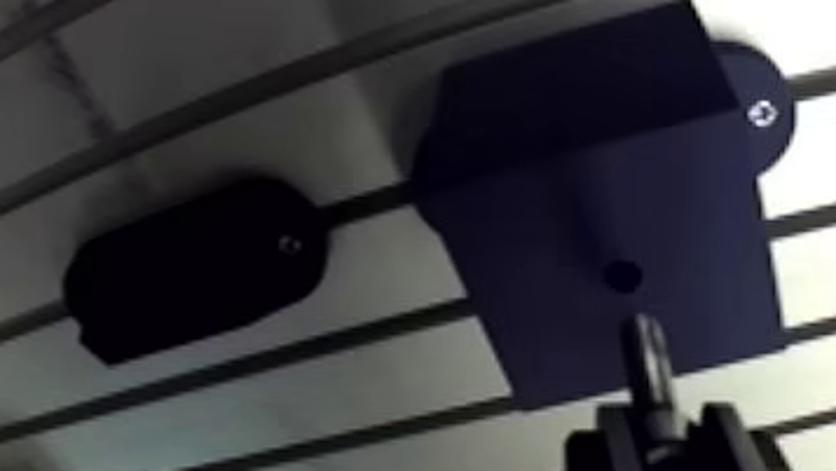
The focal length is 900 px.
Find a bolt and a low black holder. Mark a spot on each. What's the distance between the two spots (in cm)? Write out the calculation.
Bolt: at (649, 378), depth ≈ 19.1 cm
Low black holder: at (197, 265), depth ≈ 28.2 cm
Difference in the image plane ≈ 13.6 cm
Depth difference = 28.2 - 19.1 = 9.1 cm
Straight-line distance = sqrt(difference in the image plane^2 + depth difference^2) = sqrt(13.6^2 + 9.1^2) = 16.4 cm
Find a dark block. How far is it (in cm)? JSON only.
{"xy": [563, 158], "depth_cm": 19.5}
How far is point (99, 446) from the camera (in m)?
0.36
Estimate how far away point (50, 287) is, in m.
0.30
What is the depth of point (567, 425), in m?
0.35
